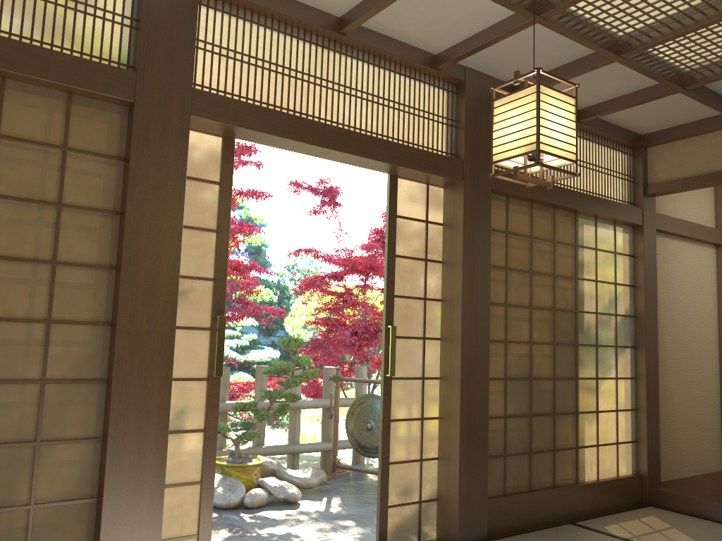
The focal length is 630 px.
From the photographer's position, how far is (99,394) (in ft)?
8.92

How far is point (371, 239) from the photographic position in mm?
7813

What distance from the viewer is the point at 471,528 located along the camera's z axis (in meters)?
3.79

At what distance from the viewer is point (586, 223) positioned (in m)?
4.85

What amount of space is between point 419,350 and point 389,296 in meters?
0.42

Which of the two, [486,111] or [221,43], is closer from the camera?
[221,43]

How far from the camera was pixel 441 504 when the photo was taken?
3.86 metres

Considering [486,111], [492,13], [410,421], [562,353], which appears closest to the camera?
[492,13]

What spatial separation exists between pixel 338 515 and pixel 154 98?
3.27 meters

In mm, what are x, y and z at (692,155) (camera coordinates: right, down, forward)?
(2616, -911, 4941)

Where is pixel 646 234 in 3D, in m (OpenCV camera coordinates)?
(2.36, -0.29, 5.16)

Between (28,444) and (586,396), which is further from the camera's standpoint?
(586,396)

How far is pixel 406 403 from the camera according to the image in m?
3.84

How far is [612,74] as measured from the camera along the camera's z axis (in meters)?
4.11

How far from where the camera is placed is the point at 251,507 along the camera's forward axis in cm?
474

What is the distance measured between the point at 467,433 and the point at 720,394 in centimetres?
334

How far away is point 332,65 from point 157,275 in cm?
160

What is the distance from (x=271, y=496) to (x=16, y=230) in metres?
3.36

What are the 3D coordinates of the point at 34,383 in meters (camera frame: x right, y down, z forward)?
(-1.35, 0.47, 2.57)

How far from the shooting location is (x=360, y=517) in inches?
183

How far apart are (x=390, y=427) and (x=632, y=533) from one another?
181cm

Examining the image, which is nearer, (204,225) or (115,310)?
(115,310)

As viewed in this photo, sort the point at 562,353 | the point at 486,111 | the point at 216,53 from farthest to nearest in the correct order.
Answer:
the point at 562,353 > the point at 486,111 > the point at 216,53
